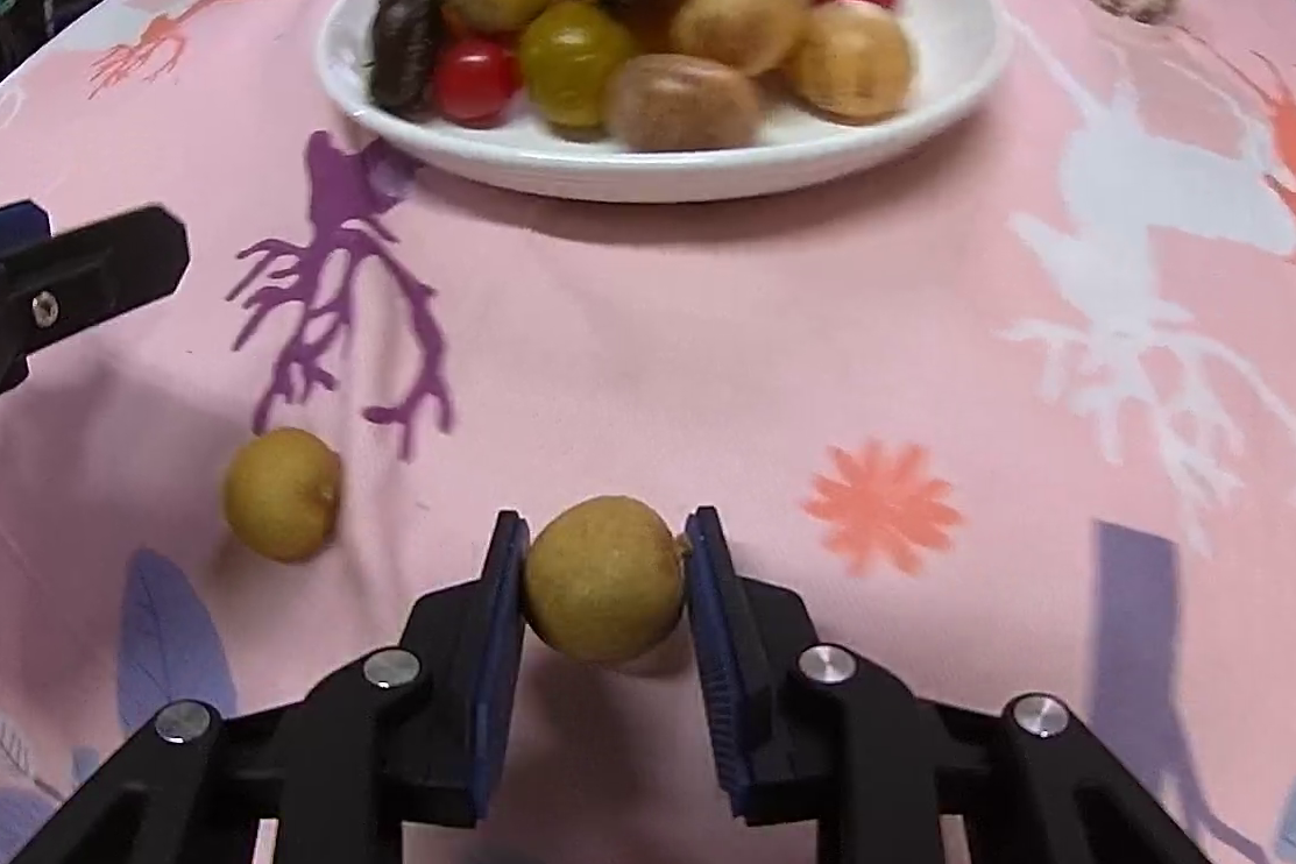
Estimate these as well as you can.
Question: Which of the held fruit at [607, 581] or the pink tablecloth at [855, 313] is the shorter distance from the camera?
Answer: The held fruit is closer to the camera.

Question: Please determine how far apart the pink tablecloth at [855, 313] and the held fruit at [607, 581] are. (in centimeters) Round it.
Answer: Just about 10 centimeters.

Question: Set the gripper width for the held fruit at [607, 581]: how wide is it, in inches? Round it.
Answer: Roughly 1 inch.

